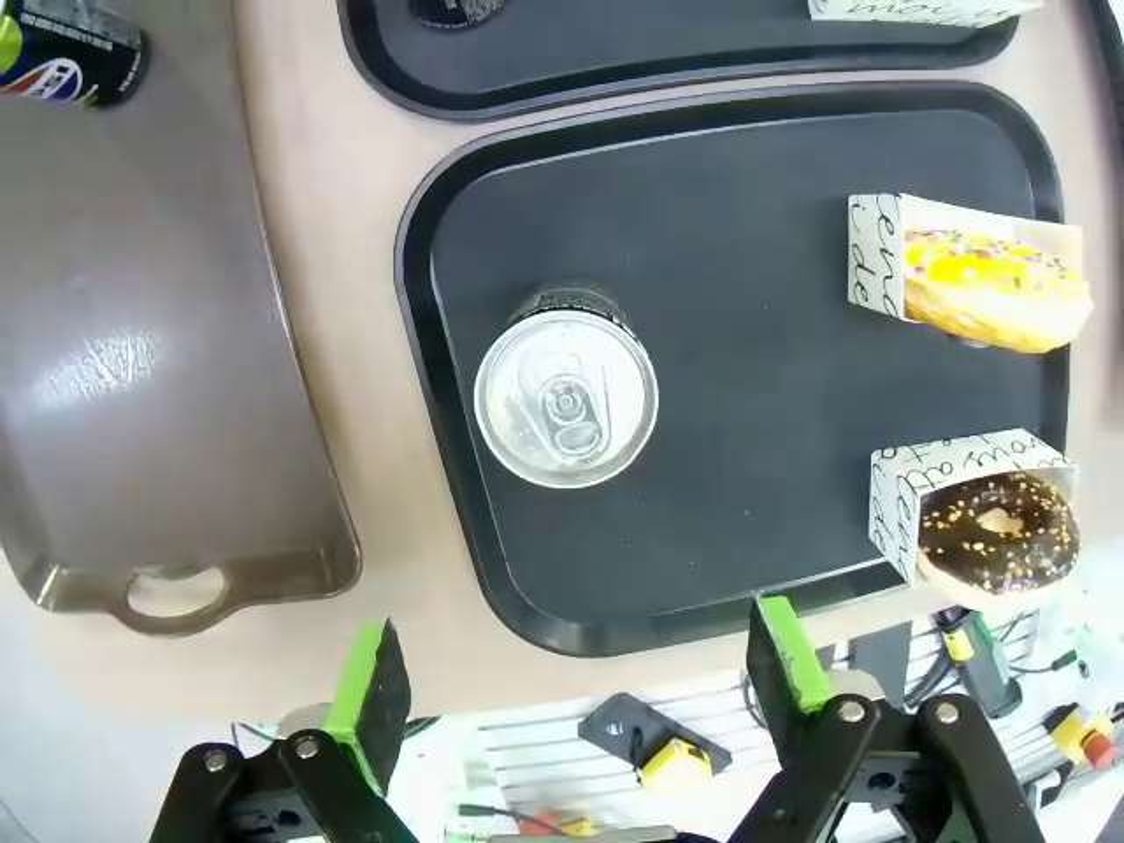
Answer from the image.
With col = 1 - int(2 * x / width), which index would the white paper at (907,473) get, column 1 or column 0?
Column 0
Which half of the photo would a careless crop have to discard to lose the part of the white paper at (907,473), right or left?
Right
